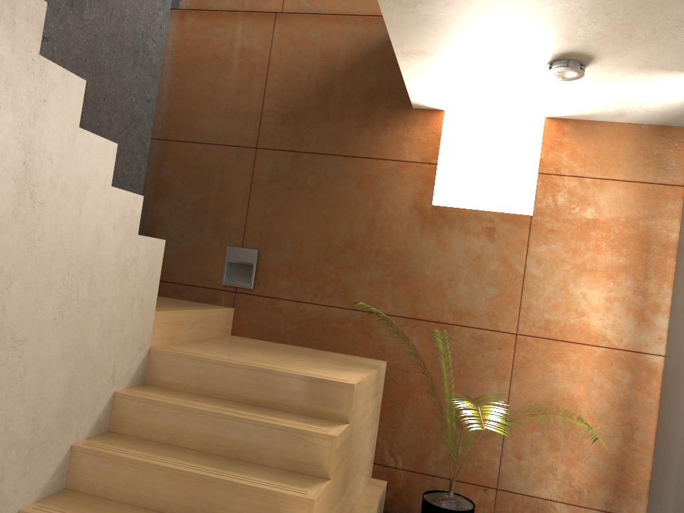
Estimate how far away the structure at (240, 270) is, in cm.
395.8
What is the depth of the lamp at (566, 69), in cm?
278.5
